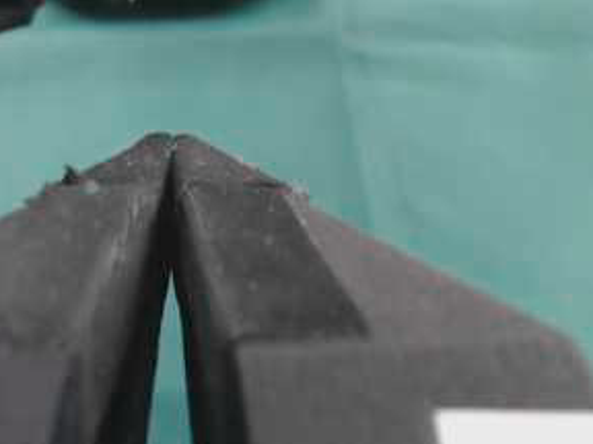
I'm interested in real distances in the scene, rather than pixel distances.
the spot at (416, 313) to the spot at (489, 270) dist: 460 millimeters
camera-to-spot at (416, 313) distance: 69 millimeters
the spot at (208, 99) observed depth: 595 millimeters
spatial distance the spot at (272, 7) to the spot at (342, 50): 48 millimeters
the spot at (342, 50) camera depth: 633 millimeters
